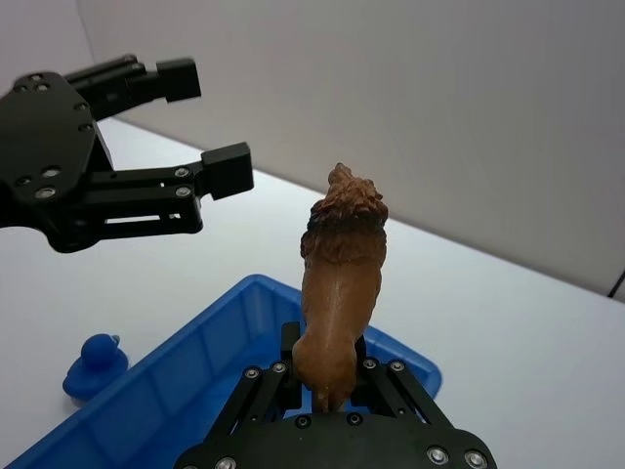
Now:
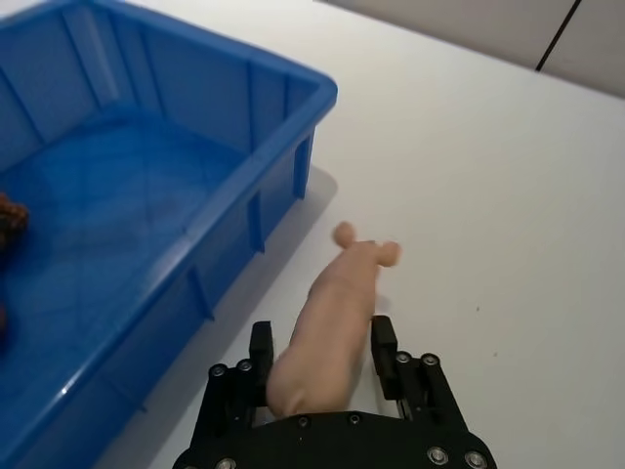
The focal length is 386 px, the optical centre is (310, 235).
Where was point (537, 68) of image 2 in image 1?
[609, 295]
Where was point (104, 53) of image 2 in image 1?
[261, 311]
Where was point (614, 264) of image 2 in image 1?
out of view
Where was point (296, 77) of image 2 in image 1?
[411, 363]
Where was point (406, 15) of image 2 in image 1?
[484, 241]
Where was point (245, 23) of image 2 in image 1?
hidden
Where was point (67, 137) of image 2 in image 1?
[229, 372]
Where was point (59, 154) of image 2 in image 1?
[223, 389]
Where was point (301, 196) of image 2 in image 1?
hidden
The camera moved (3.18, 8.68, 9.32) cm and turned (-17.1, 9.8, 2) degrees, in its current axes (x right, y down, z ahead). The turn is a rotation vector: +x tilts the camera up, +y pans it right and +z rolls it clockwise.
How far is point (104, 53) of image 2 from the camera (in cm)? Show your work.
Same point in image 1: (261, 311)
Lens distortion: small
With the camera's turn undone = (261, 311) rotated by (17.1, -9.8, -2) degrees = (193, 198)
Shift in y = 198 - 53 = 145 px
Pixels from centre = 198 - 235 = -37 px
Depth = (focal length * move down - pixels from centre * move ahead) / shift = (386 * 8.68 - (-37) * 9.32) / 145 = (3350.48 - (-344.84)) / 145 = 3695.32 / 145 = 25.5 cm
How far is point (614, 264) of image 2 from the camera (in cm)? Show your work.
Same point in image 1: out of view, so can't triangulate
Estimated depth ~ 23.4 cm
